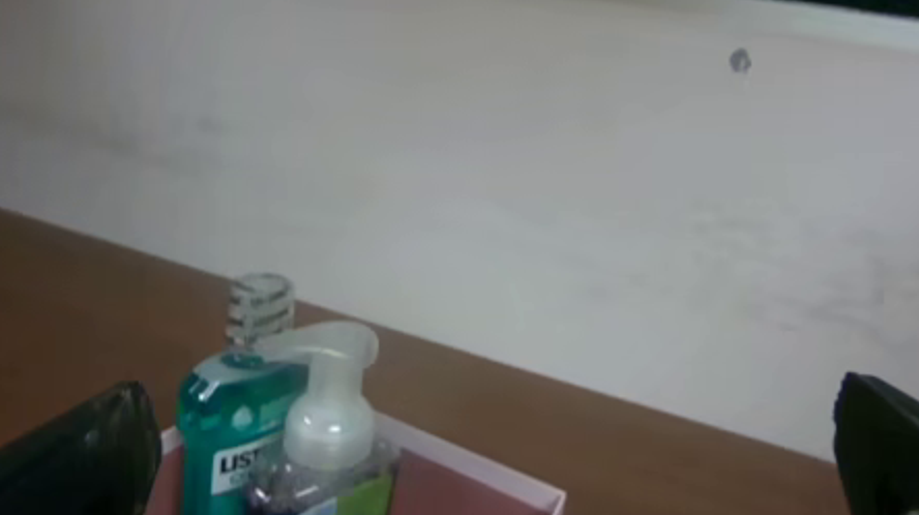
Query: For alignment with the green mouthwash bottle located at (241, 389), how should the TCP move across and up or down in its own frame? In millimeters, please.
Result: left 120 mm, then down 165 mm
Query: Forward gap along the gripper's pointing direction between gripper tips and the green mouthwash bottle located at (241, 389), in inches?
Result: about 7.2 in
